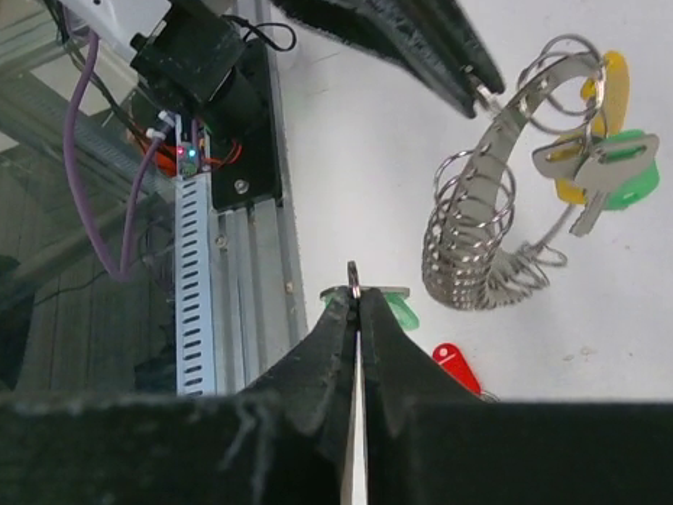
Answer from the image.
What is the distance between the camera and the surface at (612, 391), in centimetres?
Maybe 37 centimetres.
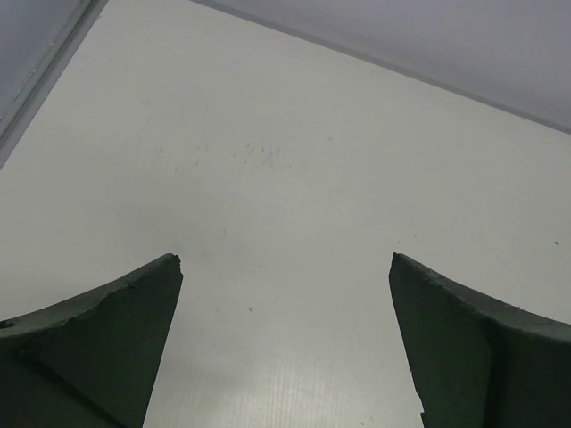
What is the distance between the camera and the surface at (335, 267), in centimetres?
Maybe 41 centimetres.
